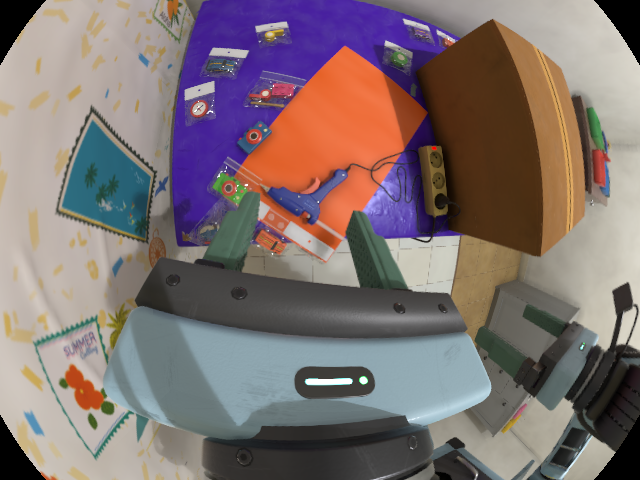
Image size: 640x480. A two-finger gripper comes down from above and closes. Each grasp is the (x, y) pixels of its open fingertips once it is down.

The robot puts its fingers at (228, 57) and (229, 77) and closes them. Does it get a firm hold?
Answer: Yes

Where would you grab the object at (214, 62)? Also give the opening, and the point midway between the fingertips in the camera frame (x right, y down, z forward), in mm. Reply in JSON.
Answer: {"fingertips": [[220, 77], [225, 57]], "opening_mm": 51, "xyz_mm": [-196, -348, 315]}

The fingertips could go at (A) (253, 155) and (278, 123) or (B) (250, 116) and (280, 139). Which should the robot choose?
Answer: B

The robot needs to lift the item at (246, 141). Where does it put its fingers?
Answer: [[239, 154], [270, 122]]

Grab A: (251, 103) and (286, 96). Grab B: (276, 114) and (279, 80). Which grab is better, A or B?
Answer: B

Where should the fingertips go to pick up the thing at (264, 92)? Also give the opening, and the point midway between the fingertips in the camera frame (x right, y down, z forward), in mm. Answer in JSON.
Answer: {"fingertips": [[275, 81], [276, 114]], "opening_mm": 75, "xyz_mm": [-83, -271, 351]}

